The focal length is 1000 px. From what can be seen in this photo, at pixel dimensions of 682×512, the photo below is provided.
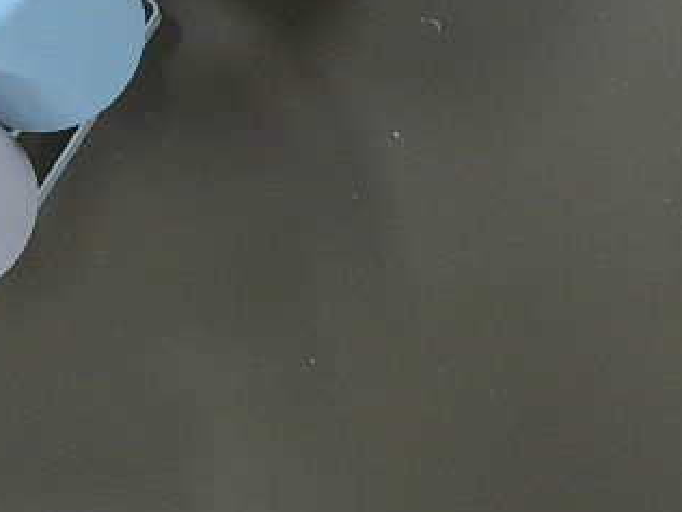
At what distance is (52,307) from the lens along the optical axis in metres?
0.450

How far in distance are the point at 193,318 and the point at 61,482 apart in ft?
0.300

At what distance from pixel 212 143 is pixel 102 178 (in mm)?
52

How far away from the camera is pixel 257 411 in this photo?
45.7 centimetres

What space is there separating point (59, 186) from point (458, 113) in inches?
7.34

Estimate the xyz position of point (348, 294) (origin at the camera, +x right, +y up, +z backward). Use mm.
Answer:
(3, -17, -461)

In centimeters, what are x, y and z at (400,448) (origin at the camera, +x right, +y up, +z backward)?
(2.7, -8.6, -46.2)

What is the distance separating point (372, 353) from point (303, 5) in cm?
16.4

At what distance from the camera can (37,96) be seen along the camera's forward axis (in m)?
0.338

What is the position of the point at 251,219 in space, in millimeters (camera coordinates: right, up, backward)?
(-41, 17, -458)

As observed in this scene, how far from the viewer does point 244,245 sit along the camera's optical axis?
1.502ft

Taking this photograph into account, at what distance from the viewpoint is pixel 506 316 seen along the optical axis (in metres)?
0.467

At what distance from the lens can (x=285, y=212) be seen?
0.459 metres

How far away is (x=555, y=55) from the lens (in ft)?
1.542

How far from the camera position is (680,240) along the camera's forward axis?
0.474 meters

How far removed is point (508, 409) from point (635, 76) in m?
0.167

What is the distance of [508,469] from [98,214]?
218 millimetres

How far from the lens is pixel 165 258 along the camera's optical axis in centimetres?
45.5
